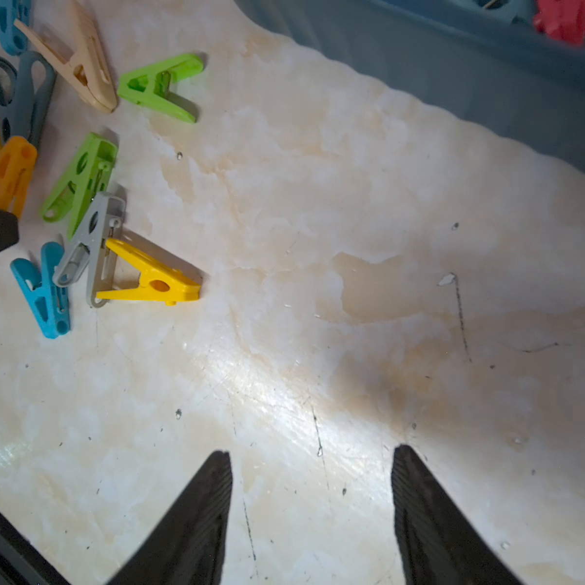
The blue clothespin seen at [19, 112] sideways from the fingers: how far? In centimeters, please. 16.8 cm left
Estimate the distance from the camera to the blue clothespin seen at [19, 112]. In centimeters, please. about 18.4 cm
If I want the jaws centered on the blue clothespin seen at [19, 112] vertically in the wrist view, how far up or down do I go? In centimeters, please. 8.6 cm up
